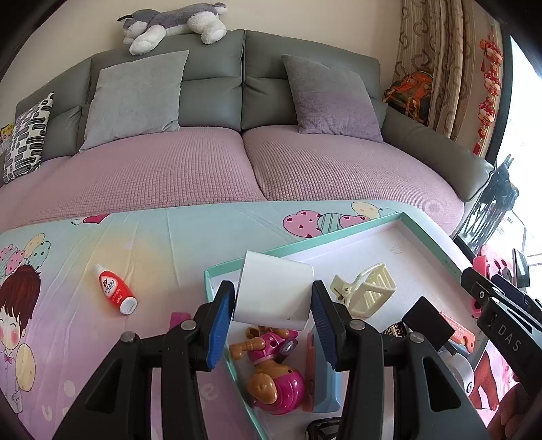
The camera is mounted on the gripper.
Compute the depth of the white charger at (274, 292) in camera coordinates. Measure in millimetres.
about 110 mm

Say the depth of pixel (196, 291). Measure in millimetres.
about 189 mm

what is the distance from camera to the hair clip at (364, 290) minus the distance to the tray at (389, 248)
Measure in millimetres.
about -98 mm

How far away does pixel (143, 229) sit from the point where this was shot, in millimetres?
about 241 mm

